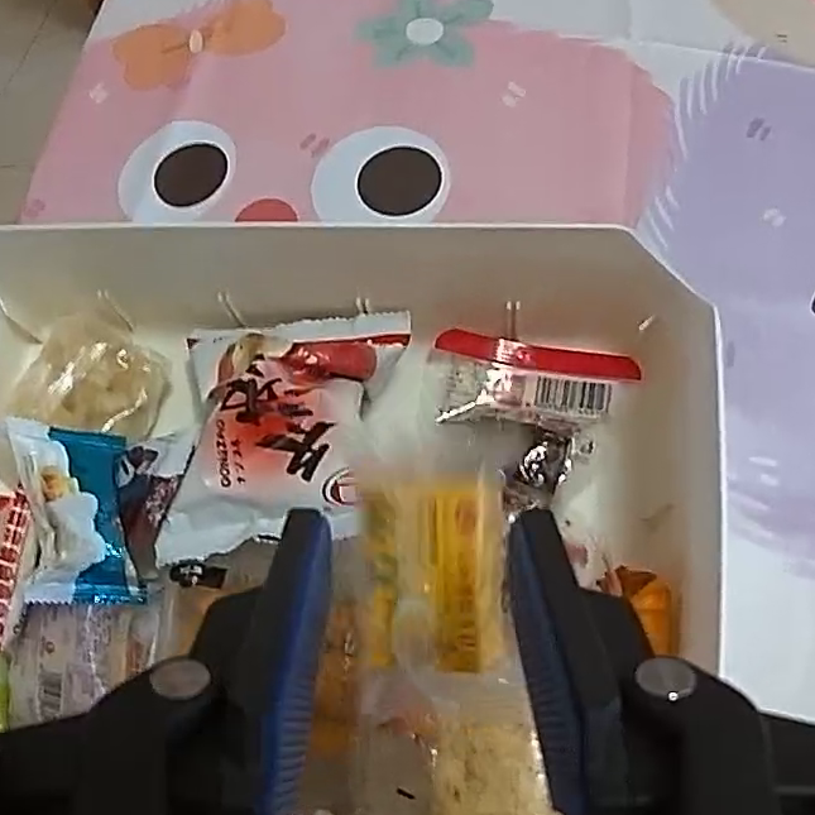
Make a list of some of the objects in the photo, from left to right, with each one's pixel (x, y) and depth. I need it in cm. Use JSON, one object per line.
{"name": "blue snack packet", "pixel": [72, 482], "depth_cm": 26.1}
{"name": "beige wrapped cracker", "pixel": [86, 373], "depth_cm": 31.7}
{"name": "white red snack bag", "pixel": [277, 435], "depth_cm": 26.1}
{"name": "white red snack bag", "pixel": [543, 387], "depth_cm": 30.8}

